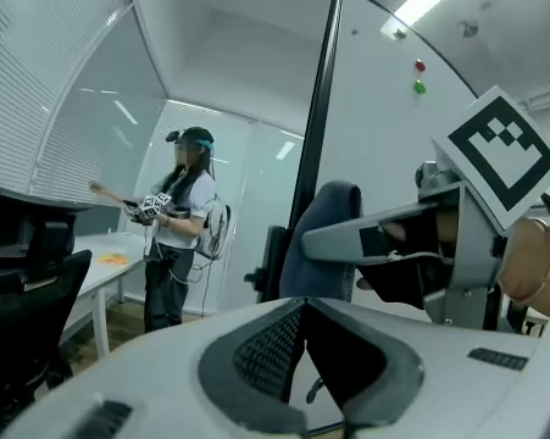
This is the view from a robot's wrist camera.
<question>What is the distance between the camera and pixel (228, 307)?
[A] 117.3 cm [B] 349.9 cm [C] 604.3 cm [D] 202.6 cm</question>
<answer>[D]</answer>
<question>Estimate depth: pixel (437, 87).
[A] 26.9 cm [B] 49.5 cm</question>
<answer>[A]</answer>
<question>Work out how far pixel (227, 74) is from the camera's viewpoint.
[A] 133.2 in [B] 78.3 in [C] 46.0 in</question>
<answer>[B]</answer>
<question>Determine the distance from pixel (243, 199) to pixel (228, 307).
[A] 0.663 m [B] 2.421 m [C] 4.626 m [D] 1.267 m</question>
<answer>[D]</answer>
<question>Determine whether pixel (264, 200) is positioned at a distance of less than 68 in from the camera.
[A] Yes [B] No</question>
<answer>[B]</answer>
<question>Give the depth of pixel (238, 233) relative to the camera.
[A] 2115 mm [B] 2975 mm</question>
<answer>[A]</answer>
